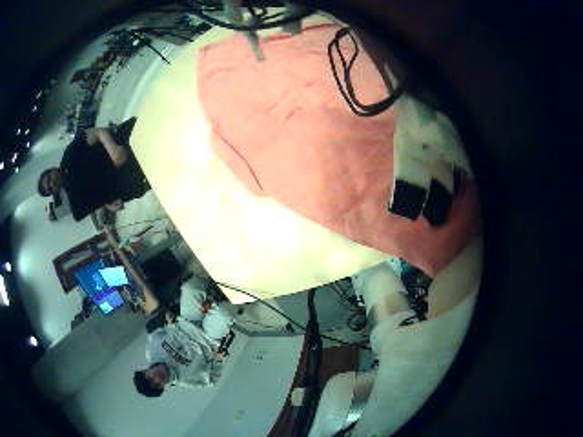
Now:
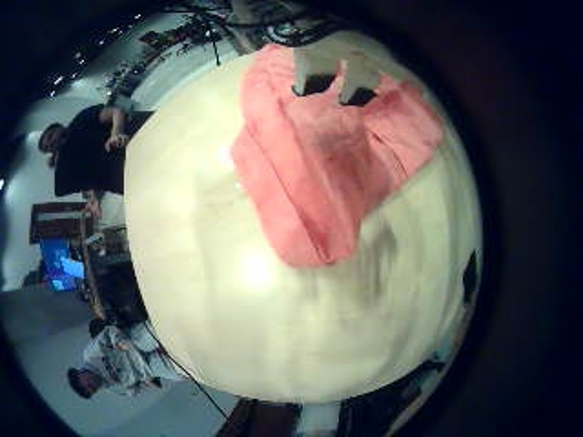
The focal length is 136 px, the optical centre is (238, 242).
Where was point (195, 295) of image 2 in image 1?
[225, 192]
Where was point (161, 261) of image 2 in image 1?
[191, 188]
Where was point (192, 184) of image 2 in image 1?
[196, 124]
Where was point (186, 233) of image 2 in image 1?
[203, 153]
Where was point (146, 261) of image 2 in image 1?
[180, 199]
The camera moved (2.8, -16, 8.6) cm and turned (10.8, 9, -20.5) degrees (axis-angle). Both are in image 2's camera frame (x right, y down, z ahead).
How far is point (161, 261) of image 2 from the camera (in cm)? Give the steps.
Same point in image 1: (191, 188)
Lens distortion: too large to triangulate
Estimated depth ≈ 24.7 cm
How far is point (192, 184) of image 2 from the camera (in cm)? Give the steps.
Same point in image 1: (196, 124)
Lens distortion: too large to triangulate
Estimated depth ≈ 19.7 cm
